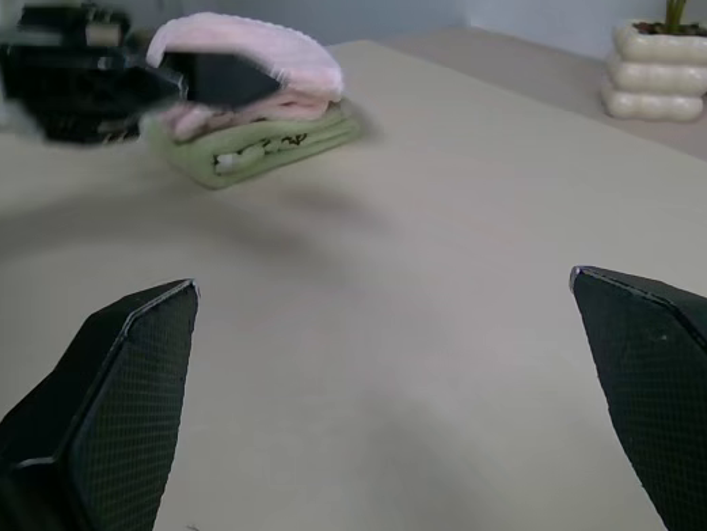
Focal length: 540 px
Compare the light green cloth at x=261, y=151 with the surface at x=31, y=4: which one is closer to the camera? The surface at x=31, y=4.
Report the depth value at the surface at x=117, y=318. Around 7 cm.
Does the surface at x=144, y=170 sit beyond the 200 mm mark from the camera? Yes.
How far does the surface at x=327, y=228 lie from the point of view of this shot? Around 38 cm.
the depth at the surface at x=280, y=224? Around 38 cm.
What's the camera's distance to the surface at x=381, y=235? Around 36 cm.
